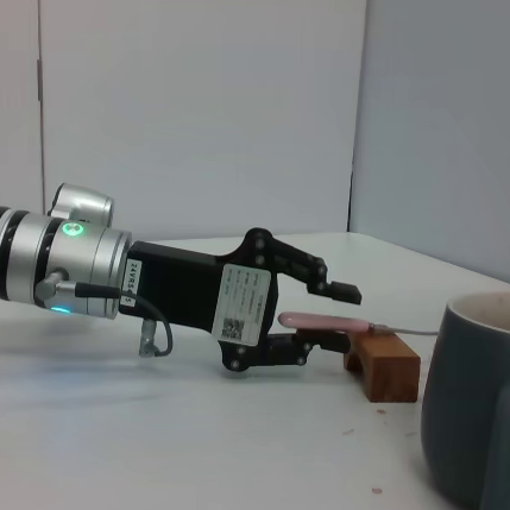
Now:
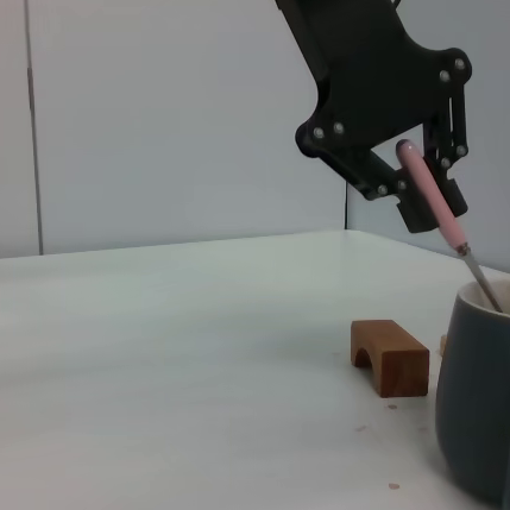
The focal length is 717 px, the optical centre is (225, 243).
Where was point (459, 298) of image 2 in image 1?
[448, 309]
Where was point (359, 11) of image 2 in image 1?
moved
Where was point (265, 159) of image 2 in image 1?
[271, 159]
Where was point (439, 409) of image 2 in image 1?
[424, 417]
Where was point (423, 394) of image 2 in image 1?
[413, 400]
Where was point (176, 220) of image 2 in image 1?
[180, 216]
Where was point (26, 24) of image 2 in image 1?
[38, 16]
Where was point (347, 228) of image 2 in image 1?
[350, 231]
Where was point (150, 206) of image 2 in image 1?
[154, 201]
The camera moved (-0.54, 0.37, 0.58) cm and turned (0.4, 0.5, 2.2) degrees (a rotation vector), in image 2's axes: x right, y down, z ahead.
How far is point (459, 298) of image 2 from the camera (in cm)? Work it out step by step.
Match in image 1: (448, 309)
Lens distortion: small
Corrected for the turn = (448, 309) rotated by (-0.4, -0.5, -2.2) degrees = (444, 305)
Parallax in x = 444 − 459 = -15 px
Pixels from centre = 444 − 225 = 219 px
Depth = (focal length × move right − pixels from centre × move ahead) ÷ parallax = (717 × (-0.54) − 219 × 0.58) ÷ (-15) = (-387.18 − 127.02) ÷ (-15) = -514.2 ÷ (-15) = 34.3 cm
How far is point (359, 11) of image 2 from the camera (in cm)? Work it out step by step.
Match in image 1: it moved, so can't triangulate
Depth ≈ 35.0 cm
